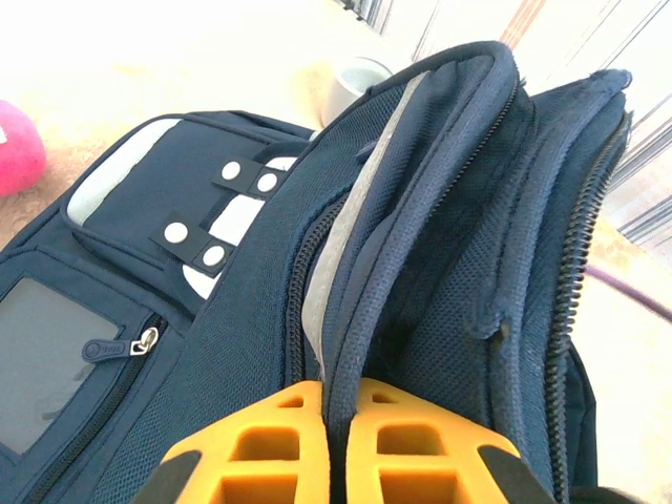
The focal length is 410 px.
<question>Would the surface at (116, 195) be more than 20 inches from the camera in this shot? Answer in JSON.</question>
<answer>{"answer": false}</answer>
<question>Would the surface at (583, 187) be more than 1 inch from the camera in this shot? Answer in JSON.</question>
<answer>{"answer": true}</answer>
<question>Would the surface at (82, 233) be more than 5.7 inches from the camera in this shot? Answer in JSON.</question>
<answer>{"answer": true}</answer>
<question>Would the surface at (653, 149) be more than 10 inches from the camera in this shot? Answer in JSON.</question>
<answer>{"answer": true}</answer>
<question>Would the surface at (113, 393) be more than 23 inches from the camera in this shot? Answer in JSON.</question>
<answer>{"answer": false}</answer>
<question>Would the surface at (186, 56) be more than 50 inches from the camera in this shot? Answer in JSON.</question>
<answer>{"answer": false}</answer>
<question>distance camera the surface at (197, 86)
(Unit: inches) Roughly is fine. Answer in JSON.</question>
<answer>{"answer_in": 18}</answer>
